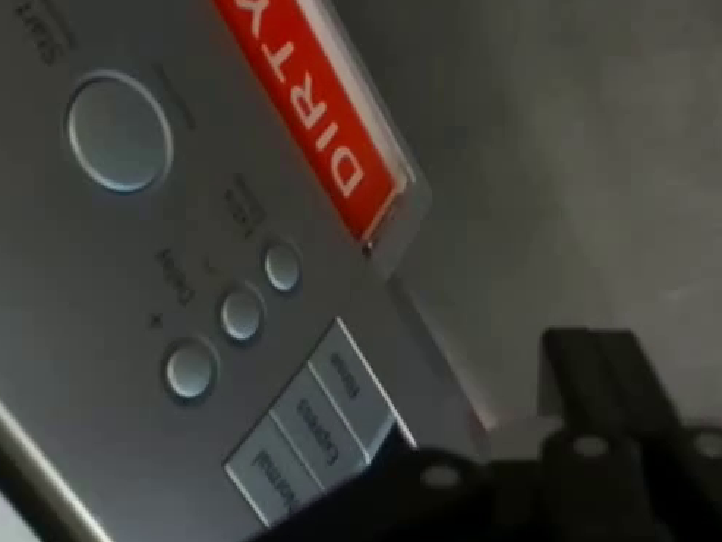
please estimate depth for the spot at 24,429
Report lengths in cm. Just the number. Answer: 17.3
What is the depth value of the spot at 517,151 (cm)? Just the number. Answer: 96.0
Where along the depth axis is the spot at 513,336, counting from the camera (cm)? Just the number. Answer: 107.1
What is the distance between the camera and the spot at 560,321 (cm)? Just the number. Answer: 104.8
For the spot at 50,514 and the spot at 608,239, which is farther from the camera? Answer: spot at 608,239
